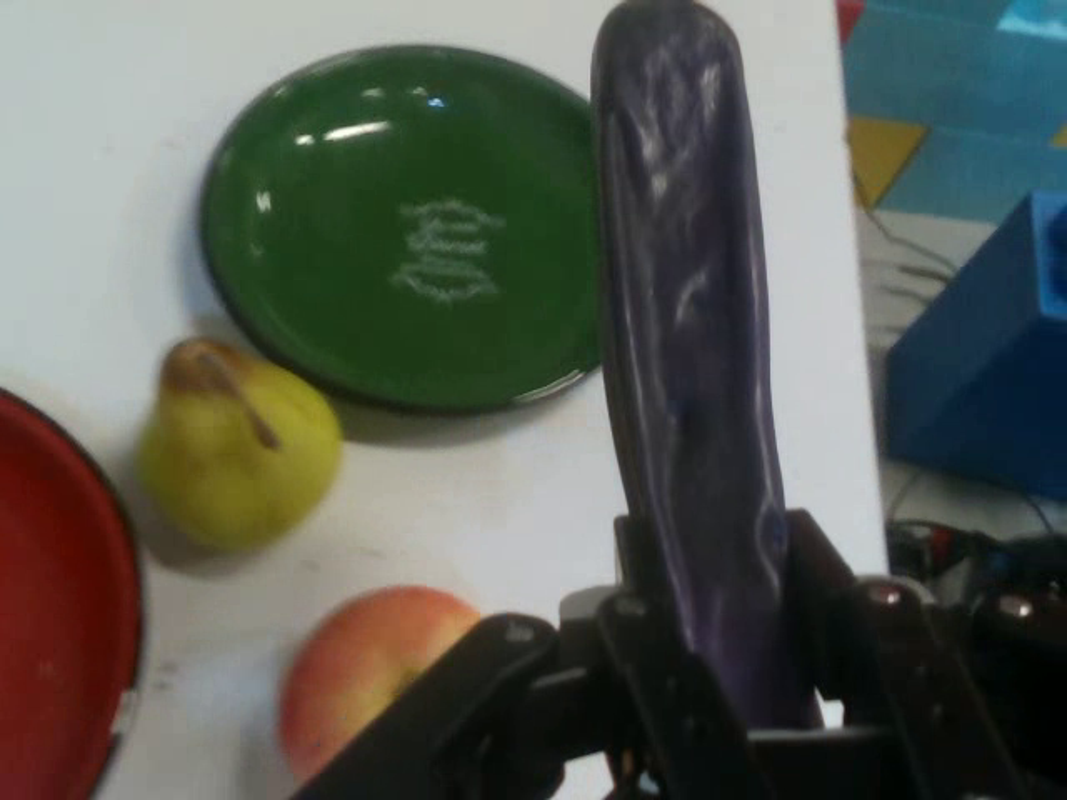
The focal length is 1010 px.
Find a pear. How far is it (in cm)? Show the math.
Pixel: (234, 445)
Edge pixels: (195, 542), (274, 364)
Span in the image = √((274 − 195)² + (542 − 364)²) = 195 px
Actual span ≈ 7.5 cm
Distance = focal length × actual span ÷ span in the image = 1010 × 7.5 ÷ 195 = 38.8 cm
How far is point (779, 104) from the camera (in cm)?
60.6
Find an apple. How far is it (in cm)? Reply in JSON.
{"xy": [360, 674], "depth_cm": 33.3}
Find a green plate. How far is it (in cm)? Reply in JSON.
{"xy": [332, 185], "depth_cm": 51.1}
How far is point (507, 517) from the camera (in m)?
0.446
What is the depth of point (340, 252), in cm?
49.4
